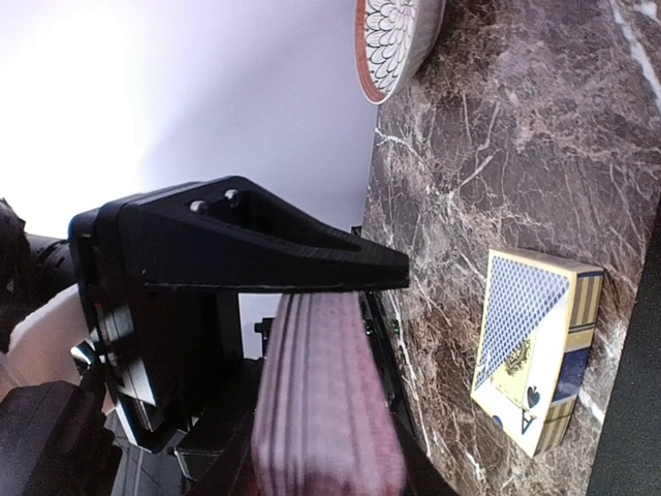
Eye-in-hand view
In this image, the depth of pixel (434, 283) is roughly 28.8 cm.
Along the camera's viewing axis, pixel (64, 61) is 36.4 cm out.
From pixel (64, 61) to pixel (187, 103) it is 20.7 cm.
As for pixel (187, 103) and pixel (321, 299), the farther away is pixel (187, 103).
Measured in 3D, the distance from pixel (434, 283) to pixel (46, 149) is 57.9 cm.
Pixel (279, 105) lies at roughly 45.9 cm from the camera.
Seen from the camera, pixel (162, 49) lies at a depth of 39.0 cm.
